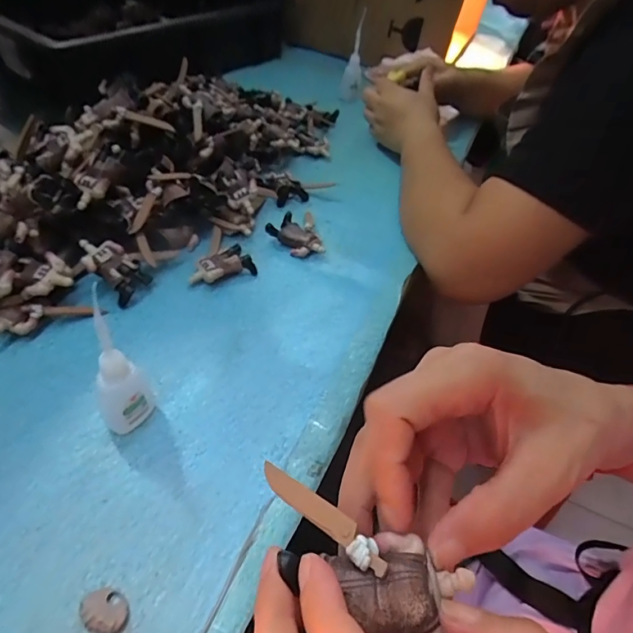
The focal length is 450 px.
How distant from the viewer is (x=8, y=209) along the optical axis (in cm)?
34.8

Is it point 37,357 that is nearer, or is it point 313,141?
point 37,357

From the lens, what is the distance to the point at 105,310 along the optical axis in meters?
0.378

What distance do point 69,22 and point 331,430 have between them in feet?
2.446

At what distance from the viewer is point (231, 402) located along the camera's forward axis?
12.87 inches

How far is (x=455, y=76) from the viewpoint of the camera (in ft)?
2.133

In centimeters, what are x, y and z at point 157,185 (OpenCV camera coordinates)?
(-14.8, -12.2, 42.0)

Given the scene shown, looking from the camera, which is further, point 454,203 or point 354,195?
point 354,195

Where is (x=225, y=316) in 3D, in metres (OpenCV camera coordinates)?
(-0.077, 0.000, 0.380)

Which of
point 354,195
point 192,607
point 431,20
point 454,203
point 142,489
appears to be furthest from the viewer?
point 431,20

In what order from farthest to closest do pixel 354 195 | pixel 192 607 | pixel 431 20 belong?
pixel 431 20 > pixel 354 195 > pixel 192 607

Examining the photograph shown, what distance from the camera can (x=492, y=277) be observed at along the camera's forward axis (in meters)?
0.430

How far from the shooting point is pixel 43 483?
10.81 inches

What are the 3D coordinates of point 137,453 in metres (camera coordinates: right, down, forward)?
(-0.117, 0.090, 0.294)

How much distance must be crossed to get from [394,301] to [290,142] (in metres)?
0.241

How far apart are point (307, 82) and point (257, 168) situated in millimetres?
320

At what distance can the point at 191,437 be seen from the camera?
30.7 cm

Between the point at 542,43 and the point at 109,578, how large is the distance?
139.2 centimetres

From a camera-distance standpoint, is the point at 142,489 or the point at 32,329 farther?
the point at 32,329

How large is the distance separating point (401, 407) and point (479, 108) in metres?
0.704

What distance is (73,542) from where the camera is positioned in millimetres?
254

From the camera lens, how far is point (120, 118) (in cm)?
42.3

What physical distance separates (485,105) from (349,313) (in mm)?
500
